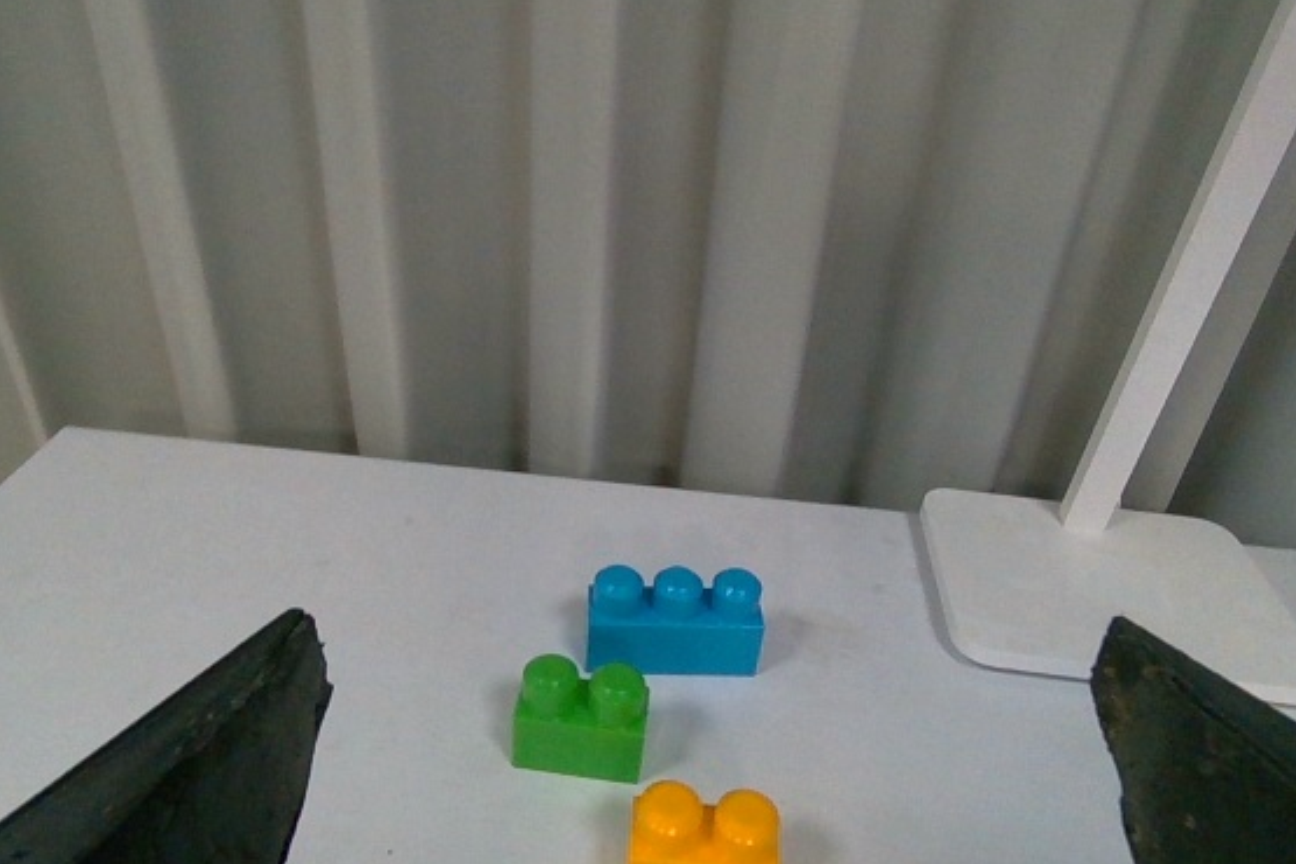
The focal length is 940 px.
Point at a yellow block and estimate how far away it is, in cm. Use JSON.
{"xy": [704, 860], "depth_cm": 38.1}
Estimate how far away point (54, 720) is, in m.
0.473
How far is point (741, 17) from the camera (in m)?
0.552
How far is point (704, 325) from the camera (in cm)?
66.2
